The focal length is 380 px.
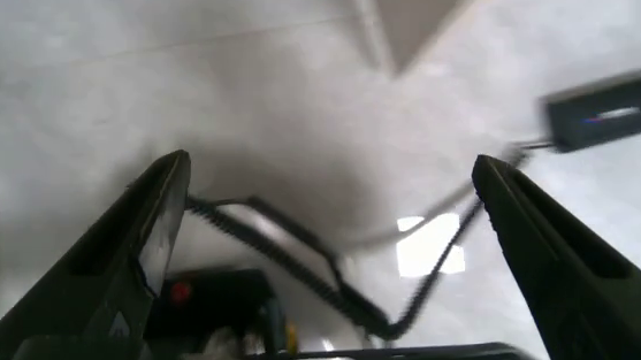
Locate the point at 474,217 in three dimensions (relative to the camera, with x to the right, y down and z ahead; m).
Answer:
(0.309, 0.076, 0.764)

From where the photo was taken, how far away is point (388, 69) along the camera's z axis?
72.5 cm

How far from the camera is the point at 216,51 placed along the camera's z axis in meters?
0.728

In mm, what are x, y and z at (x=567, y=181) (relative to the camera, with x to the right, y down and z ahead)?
(479, 2, 738)

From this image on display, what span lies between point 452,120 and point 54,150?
32.78 inches

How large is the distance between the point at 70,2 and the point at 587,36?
0.999 m

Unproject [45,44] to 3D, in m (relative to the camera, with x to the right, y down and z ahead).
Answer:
(-0.565, -0.280, 0.738)

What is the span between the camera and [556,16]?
688mm

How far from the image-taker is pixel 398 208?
2.514ft

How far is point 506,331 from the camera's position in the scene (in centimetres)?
78.5

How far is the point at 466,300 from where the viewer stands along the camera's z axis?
0.781 metres

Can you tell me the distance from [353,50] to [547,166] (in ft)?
1.431

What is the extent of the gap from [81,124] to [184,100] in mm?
234

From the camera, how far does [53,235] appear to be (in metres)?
0.812

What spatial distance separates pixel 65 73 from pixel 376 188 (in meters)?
0.687

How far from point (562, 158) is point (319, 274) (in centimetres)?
54.0

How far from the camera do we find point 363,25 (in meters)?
0.701

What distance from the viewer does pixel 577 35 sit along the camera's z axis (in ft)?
2.306
